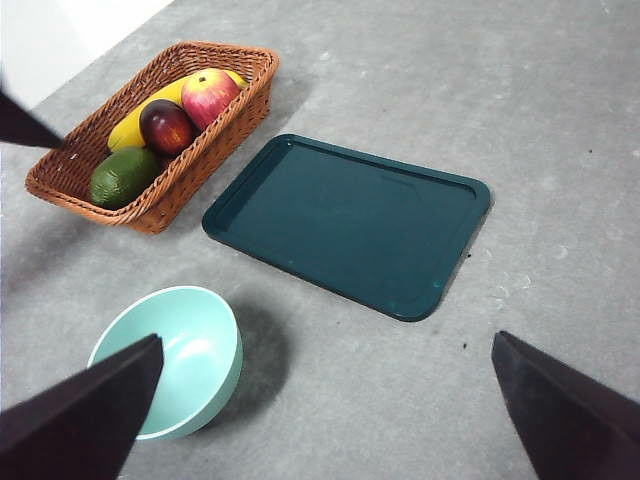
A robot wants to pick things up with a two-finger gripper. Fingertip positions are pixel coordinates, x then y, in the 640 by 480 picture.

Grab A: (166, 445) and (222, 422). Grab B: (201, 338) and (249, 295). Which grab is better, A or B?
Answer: B

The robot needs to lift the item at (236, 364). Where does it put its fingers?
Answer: [[199, 343], [271, 310]]

